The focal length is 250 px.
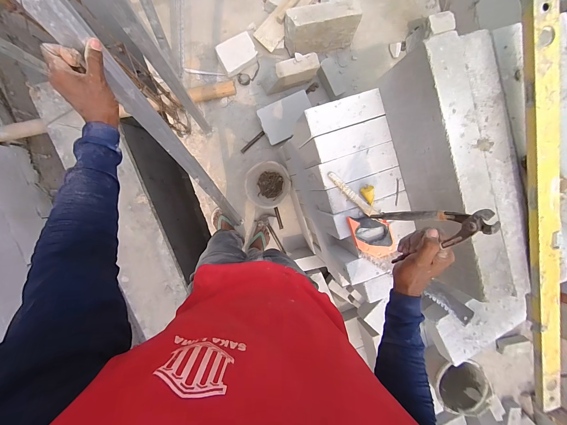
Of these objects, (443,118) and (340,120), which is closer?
(443,118)

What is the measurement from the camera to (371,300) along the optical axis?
2.479 ft

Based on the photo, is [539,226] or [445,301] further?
[445,301]

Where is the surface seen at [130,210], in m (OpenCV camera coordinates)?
(-0.766, -0.009, 1.242)

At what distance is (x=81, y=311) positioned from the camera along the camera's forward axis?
27.7 centimetres

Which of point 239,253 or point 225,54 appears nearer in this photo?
point 239,253

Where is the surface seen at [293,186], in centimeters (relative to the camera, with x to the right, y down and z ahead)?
(5.2, -13.2, 126.6)

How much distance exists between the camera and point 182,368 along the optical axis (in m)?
0.218

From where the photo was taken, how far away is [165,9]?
4.066 feet

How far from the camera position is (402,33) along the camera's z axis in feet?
4.554

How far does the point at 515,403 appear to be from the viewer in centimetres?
165.6

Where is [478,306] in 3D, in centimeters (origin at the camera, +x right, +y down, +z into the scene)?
(66.8, 32.0, 85.0)

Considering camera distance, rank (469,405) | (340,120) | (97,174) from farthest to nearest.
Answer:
(469,405) → (340,120) → (97,174)

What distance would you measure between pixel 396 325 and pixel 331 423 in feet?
0.944

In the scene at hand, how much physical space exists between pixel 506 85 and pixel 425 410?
65.4cm

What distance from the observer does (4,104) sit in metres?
1.256

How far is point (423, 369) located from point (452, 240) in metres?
0.226

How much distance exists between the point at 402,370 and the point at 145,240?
1247 millimetres

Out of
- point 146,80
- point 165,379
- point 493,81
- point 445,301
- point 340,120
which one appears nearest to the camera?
point 165,379

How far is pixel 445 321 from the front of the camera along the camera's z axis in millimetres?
823

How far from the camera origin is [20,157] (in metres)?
1.261

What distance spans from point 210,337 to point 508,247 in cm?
66.2

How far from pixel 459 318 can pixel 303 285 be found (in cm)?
63.8
